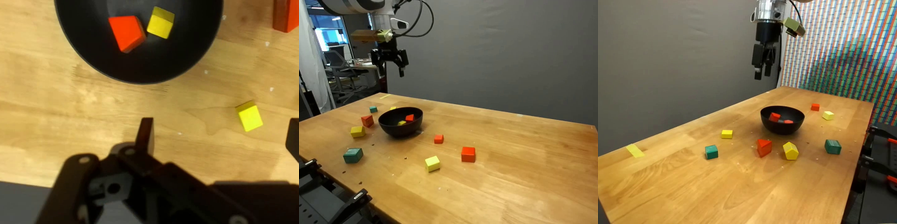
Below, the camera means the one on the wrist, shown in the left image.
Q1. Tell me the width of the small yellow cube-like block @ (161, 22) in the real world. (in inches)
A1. roughly 1.1 inches

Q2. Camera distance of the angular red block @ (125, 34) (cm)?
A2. 28.7 centimeters.

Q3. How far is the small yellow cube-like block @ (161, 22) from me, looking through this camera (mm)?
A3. Around 306 millimeters.

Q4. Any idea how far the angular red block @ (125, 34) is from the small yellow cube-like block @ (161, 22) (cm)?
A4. About 4.8 centimeters apart.

